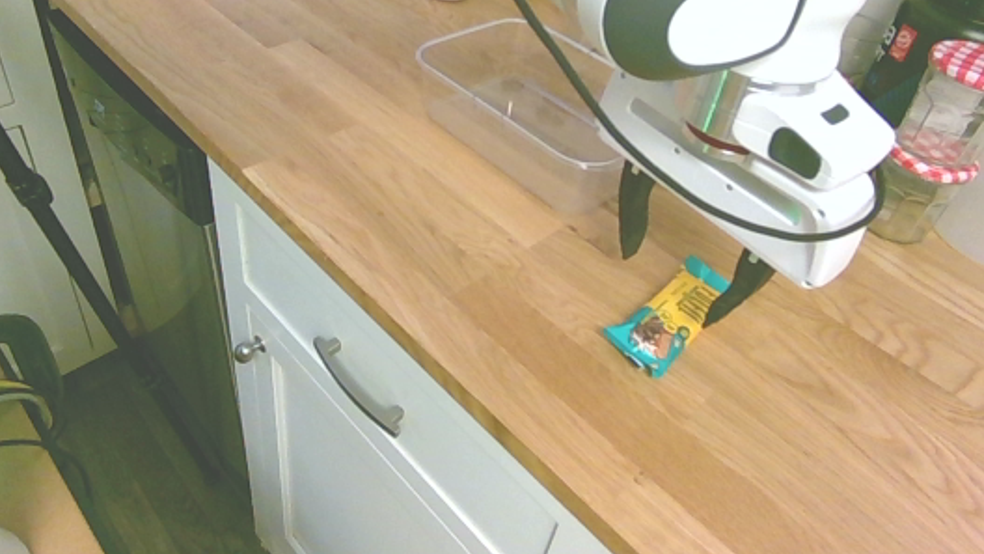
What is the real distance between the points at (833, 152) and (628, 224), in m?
0.198
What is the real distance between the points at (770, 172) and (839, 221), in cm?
4.5
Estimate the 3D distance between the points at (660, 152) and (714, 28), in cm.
17.8
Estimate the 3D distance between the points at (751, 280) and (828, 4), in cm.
19.7
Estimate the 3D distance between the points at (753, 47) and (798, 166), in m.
0.090
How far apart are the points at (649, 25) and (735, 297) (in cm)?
25.4
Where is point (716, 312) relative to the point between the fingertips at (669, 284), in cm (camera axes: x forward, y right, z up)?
-4.7, 1.9, -1.3
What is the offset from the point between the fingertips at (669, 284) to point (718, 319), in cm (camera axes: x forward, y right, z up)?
-4.6, 2.1, -1.9
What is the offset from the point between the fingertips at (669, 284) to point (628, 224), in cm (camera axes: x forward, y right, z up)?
0.0, -3.2, 4.7
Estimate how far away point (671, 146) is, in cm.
50.0
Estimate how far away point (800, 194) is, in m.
0.418
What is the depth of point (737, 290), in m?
0.503
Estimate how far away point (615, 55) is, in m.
0.356
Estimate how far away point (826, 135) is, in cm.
40.2
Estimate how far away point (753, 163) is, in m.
0.435
